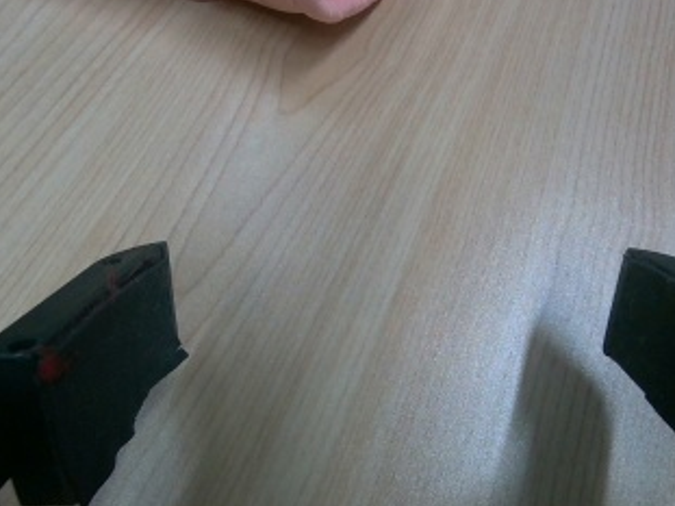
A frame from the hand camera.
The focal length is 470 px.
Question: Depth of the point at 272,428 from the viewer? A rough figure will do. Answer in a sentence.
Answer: The point at 272,428 lies at roughly 4 inches from the camera.

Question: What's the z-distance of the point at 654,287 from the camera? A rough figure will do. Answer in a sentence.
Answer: The camera is separated from the point at 654,287 by 3 inches.

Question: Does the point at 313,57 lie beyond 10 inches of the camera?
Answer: no

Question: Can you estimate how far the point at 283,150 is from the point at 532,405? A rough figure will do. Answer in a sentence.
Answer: Going straight from the point at 532,405 to the point at 283,150 covers 3 inches.

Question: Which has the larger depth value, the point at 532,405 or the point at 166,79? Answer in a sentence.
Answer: From the camera's viewpoint, the farther of the point at 532,405 and the point at 166,79 is the point at 166,79.

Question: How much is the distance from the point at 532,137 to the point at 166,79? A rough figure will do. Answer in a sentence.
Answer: The distance from the point at 532,137 to the point at 166,79 is 4 inches.

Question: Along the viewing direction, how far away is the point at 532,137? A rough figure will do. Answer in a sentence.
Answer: The point at 532,137 appears at a camera distance of 5 inches.

